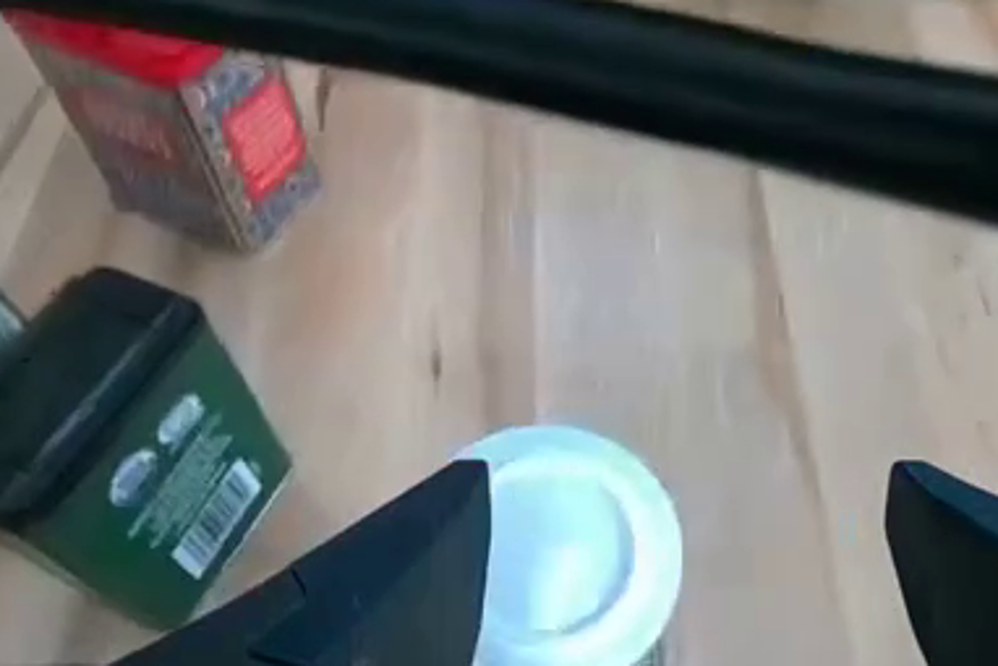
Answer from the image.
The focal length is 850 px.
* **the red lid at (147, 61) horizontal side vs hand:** left
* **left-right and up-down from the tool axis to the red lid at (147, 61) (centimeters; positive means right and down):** [-13.5, -5.0]
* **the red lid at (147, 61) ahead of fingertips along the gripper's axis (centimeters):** 14.1
